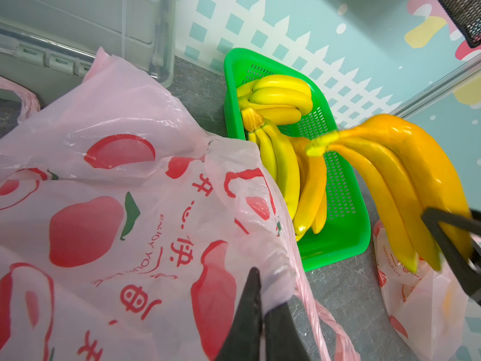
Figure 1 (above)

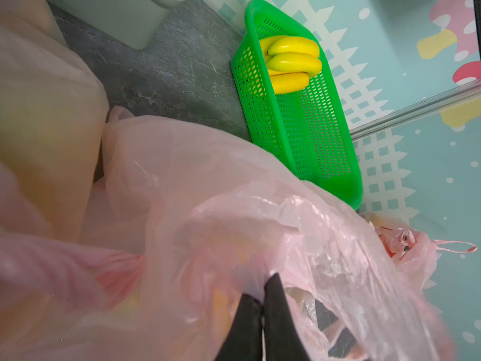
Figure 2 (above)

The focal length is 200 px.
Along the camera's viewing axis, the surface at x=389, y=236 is 0.427 metres out.
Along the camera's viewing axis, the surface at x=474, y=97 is 0.509 metres out.
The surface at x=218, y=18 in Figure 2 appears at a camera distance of 0.387 metres.
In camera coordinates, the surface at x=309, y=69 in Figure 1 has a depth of 0.507 metres.
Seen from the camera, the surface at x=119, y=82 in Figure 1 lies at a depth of 0.209 metres.
